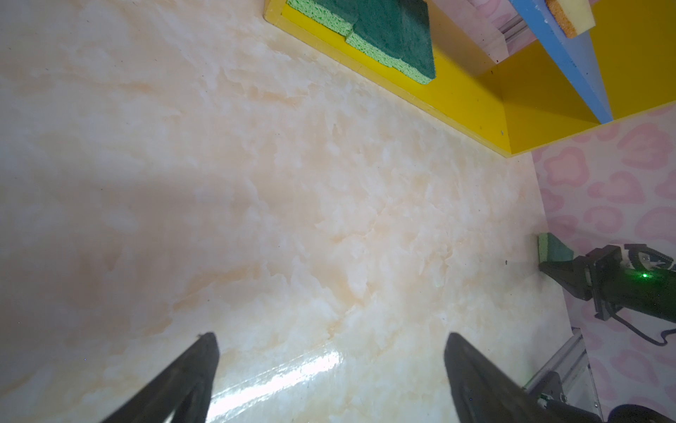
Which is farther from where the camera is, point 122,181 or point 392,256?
point 392,256

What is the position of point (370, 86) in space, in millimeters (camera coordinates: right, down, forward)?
(50, -143, 291)

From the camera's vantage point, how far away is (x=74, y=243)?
0.425 feet

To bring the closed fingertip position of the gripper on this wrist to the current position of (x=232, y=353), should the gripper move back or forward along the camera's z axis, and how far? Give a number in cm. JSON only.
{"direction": "forward", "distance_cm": 6.7}

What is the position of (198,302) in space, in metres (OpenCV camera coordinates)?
(-0.086, 0.056, 0.156)

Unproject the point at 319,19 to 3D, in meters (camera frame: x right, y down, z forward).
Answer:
(-0.011, -0.180, 0.238)

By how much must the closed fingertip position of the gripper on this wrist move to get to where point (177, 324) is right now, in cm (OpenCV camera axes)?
(-9.4, 1.5, 5.4)

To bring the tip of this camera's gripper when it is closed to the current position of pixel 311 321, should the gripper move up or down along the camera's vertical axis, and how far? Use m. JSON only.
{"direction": "down", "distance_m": 0.034}

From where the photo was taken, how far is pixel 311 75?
0.799ft

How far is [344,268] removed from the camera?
8.79 inches

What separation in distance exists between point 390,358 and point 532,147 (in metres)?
0.46

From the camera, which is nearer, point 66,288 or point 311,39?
point 66,288

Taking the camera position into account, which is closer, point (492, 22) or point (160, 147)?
point (160, 147)

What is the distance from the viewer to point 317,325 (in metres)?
0.20

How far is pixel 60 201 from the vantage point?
0.425 ft

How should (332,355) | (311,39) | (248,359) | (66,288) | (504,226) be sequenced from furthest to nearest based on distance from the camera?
(504,226), (311,39), (332,355), (248,359), (66,288)

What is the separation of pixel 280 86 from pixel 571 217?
0.72m

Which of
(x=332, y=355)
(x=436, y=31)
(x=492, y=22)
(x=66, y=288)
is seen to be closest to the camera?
(x=66, y=288)

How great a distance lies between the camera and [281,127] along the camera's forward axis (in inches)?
8.41

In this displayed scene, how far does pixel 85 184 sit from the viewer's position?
13.6 cm

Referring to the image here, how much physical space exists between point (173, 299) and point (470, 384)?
0.530 feet

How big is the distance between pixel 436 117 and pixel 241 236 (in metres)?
0.33

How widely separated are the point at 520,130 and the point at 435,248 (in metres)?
0.34

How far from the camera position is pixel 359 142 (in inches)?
10.37

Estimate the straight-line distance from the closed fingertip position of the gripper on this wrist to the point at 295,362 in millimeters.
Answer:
110

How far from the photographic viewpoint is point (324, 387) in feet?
0.63

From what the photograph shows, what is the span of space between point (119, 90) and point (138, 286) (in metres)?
0.12
